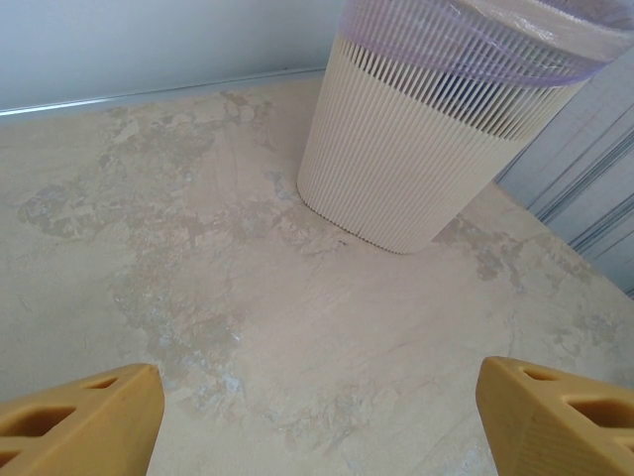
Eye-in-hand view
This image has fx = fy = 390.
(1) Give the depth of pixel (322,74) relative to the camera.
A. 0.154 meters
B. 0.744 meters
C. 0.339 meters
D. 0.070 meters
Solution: B.
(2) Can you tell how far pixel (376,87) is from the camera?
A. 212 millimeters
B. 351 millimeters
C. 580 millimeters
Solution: B.
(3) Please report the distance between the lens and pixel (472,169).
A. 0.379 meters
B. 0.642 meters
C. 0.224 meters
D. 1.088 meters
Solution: A.
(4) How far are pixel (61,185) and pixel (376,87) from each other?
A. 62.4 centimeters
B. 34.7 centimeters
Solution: B.
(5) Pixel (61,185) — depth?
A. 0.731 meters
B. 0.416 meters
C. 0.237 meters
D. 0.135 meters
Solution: B.
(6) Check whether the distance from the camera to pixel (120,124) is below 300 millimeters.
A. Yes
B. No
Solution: B.
